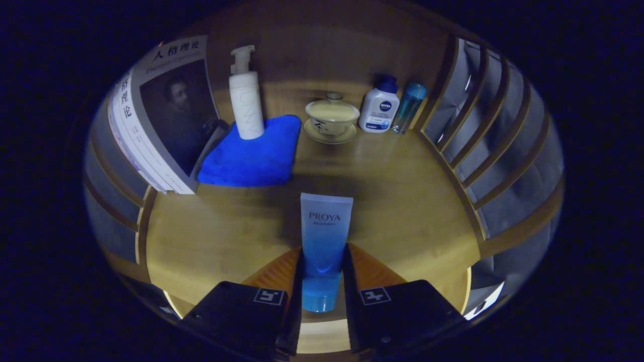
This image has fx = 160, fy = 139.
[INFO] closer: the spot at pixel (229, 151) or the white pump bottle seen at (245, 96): white pump bottle seen at (245, 96)
